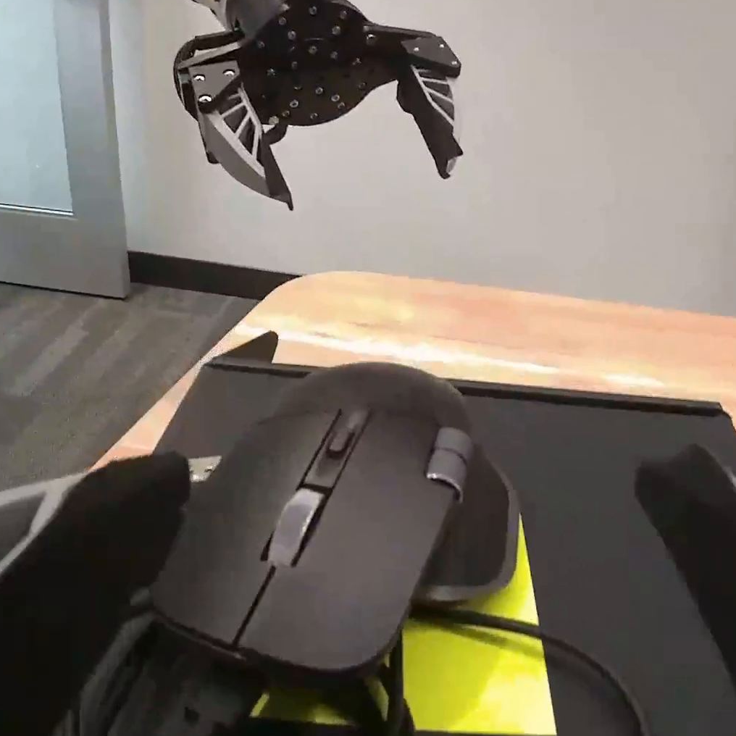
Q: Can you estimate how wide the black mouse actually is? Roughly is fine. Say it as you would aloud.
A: eighty millimetres
